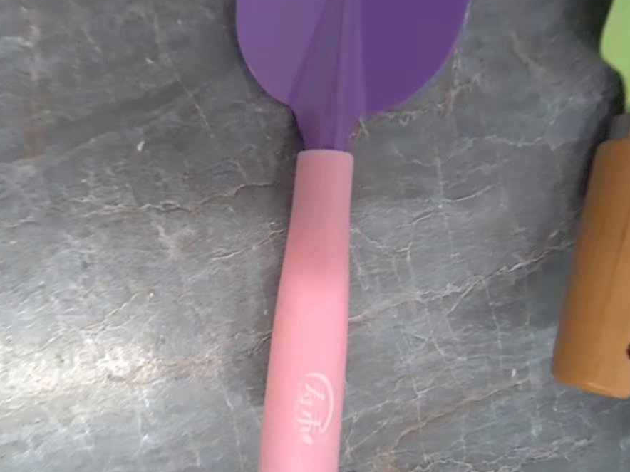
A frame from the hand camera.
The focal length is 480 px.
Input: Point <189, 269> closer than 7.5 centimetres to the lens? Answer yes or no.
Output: no
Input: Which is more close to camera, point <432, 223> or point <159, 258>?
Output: point <159, 258>
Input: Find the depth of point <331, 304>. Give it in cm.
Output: 15.5
